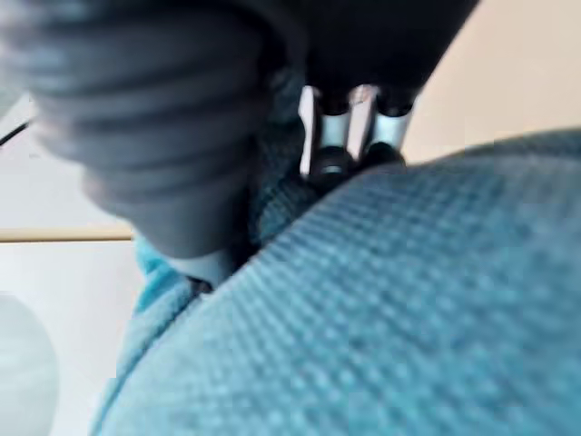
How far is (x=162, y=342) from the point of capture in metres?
0.078

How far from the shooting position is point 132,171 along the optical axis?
0.058 meters

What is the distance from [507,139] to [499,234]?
0.036 meters

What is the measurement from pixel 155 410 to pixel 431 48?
0.405 feet

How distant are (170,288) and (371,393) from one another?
0.067 metres

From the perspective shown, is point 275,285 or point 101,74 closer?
point 101,74

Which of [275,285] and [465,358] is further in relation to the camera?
[275,285]

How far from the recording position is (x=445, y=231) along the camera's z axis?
0.057 m

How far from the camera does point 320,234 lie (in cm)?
6.9

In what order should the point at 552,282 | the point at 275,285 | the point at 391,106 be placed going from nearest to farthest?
1. the point at 552,282
2. the point at 275,285
3. the point at 391,106

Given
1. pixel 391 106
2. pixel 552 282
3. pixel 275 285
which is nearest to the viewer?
pixel 552 282

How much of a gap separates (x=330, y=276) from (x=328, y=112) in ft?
0.219

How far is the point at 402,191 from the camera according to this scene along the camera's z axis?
0.067 meters

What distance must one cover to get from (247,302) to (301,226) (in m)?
0.024

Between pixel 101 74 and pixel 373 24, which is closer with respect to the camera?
pixel 101 74

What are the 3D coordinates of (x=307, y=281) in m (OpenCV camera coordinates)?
(0.006, 0.012, 0.063)

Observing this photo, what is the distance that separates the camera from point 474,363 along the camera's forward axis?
1.77 inches

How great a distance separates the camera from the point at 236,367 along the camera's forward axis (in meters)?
0.061

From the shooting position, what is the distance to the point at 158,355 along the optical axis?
0.076 metres

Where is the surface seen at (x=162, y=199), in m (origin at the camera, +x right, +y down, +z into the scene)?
(-0.028, -0.007, 0.063)

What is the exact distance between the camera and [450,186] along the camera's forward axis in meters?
0.063

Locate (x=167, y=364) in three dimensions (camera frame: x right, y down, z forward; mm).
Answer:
(-30, 35, 70)

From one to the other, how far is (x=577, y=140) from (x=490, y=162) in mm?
21
